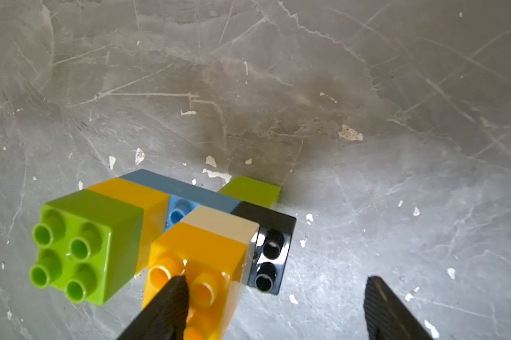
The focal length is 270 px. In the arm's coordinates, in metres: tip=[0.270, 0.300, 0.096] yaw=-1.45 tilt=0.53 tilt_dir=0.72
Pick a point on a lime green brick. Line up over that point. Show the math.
Lime green brick: pixel (76, 248)
Going straight down, the gripper lands at: (317, 213)
Offset right in the image ~ -0.076 m
Offset up in the image ~ 0.009 m, after correcting for the viewing angle (in raw pixels, the point is below the landing spot)
Image right, in the arm's axes = (cos(yaw), sin(yaw)) = (cos(-1.45), sin(-1.45)) = (0.121, -0.993)
Image up, in the arm's axes = (-sin(yaw), cos(yaw)) = (0.993, 0.121)
Move = offset right * image right + offset up * image up = -0.076 * (0.121, -0.993) + 0.009 * (0.993, 0.121) = (0.000, 0.077) m
Goal = tip + move = (0.270, 0.300) + (0.000, 0.077) = (0.270, 0.377) m
Distance to move = sqrt(0.000**2 + 0.077**2) = 0.077 m
Lined up to begin with (within 0.02 m)? 0.077 >= 0.02, so no
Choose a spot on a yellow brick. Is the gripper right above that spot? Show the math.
Yellow brick: pixel (207, 253)
Going straight down, the gripper lands at: (317, 213)
Offset right in the image ~ -0.024 m
Offset up in the image ~ 0.011 m, after correcting for the viewing angle (in raw pixels, the point is below the landing spot)
Image right, in the arm's axes = (cos(yaw), sin(yaw)) = (cos(-1.45), sin(-1.45)) = (0.121, -0.993)
Image up, in the arm's axes = (-sin(yaw), cos(yaw)) = (0.993, 0.121)
Move = offset right * image right + offset up * image up = -0.024 * (0.121, -0.993) + 0.011 * (0.993, 0.121) = (0.008, 0.025) m
Goal = tip + move = (0.270, 0.300) + (0.008, 0.025) = (0.278, 0.325) m
Distance to move = sqrt(0.008**2 + 0.025**2) = 0.026 m
Lined up (within 0.02 m)? 0.026 >= 0.02, so no
